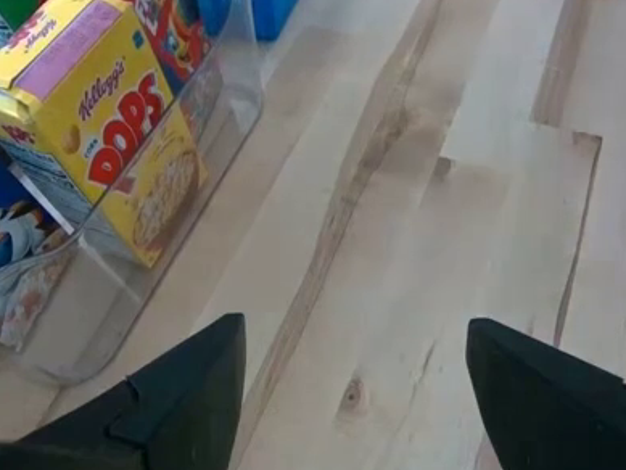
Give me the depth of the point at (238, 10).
32.2 centimeters
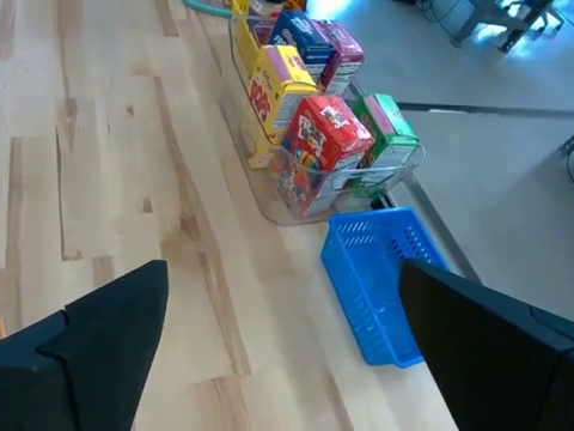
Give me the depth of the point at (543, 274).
193.7 centimeters
